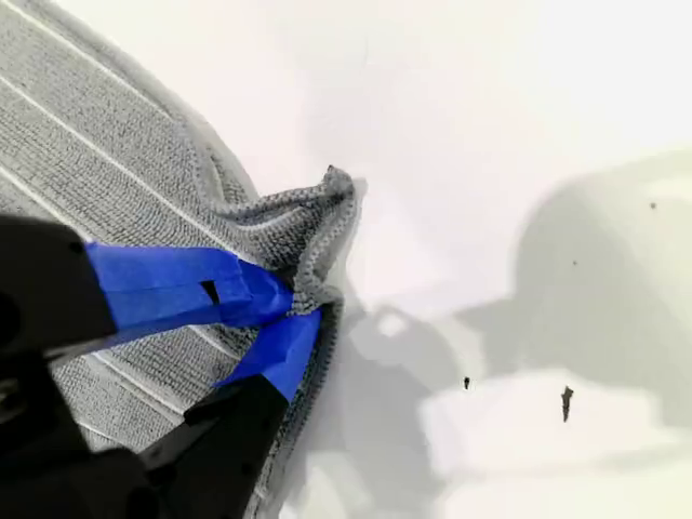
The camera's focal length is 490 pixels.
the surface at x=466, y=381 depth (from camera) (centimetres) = 12
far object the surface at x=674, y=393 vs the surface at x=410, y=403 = surface at x=410, y=403
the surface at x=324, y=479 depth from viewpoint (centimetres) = 16
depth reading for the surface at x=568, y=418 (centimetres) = 12
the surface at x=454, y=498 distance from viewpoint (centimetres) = 14
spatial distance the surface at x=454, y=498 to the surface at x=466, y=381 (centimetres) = 4
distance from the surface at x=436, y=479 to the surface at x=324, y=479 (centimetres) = 4
